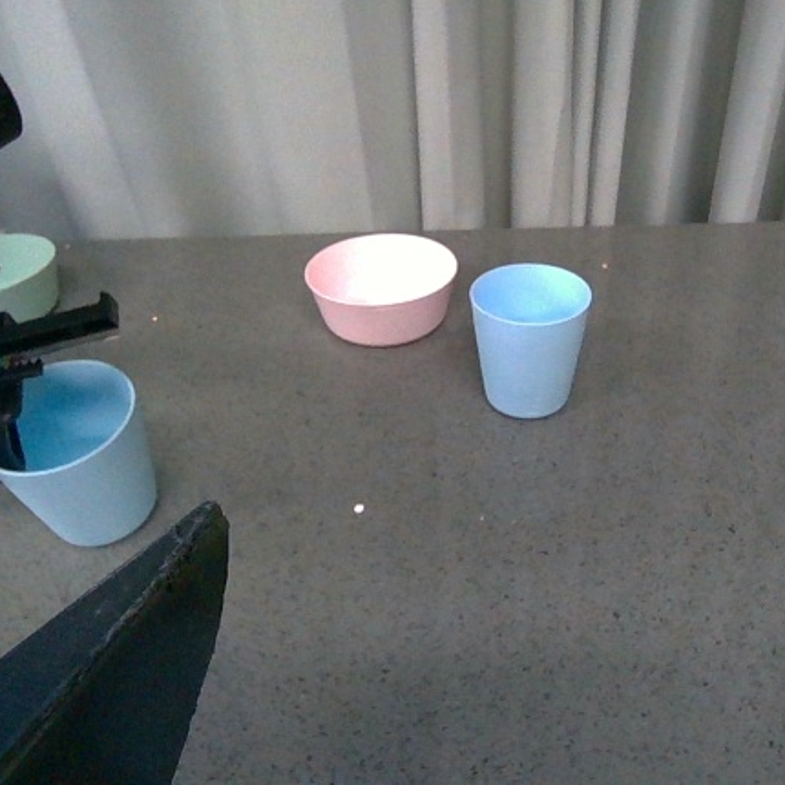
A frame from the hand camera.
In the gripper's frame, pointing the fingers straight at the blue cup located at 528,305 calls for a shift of 3.4 centimeters to the right and 15.5 centimeters down.
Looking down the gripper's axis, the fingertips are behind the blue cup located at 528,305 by 38.1 centimeters.
